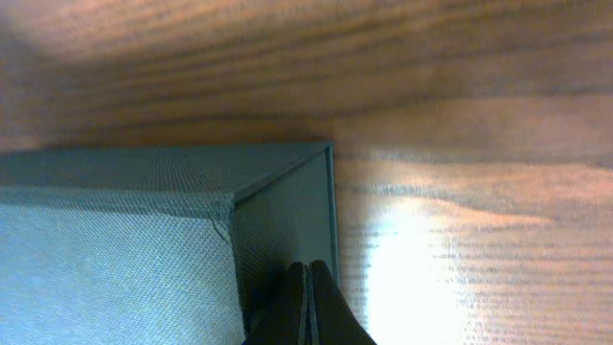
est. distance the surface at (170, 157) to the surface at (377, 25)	9.9 cm.
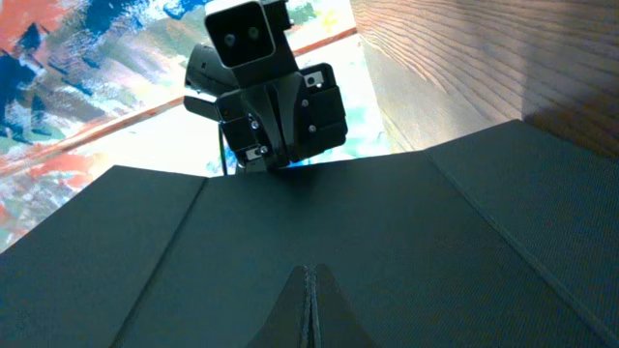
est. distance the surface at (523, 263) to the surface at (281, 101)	17.0 cm.
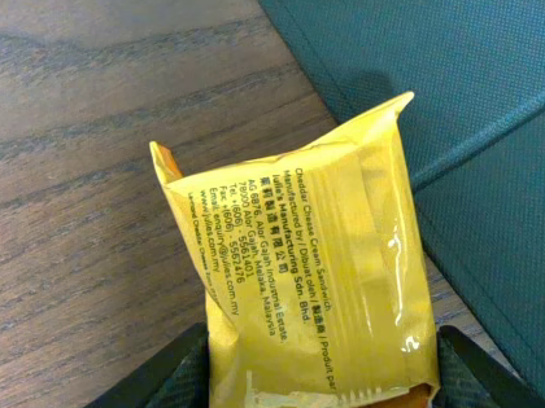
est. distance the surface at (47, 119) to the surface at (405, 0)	10.0 cm.
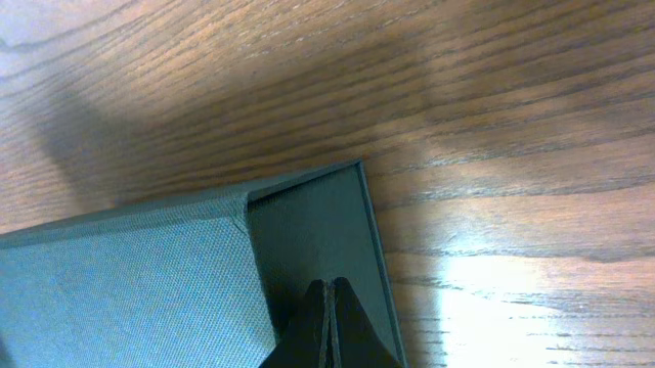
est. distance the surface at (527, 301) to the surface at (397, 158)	7.8 cm.
